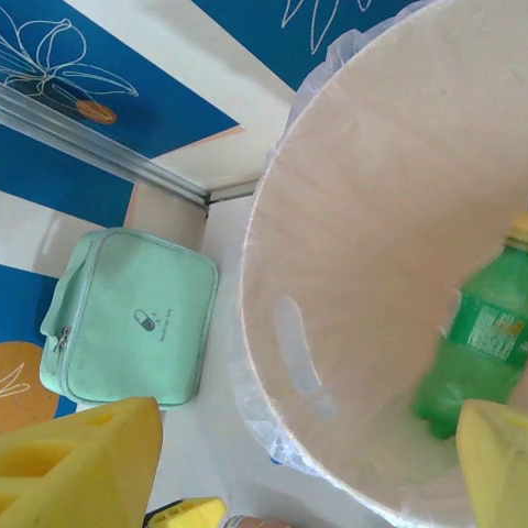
Q: Looking at the image, how far left or right of the fingertips is the blurred green bottle at pixel 487,341?
A. 5 in right B. 5 in left
A: A.
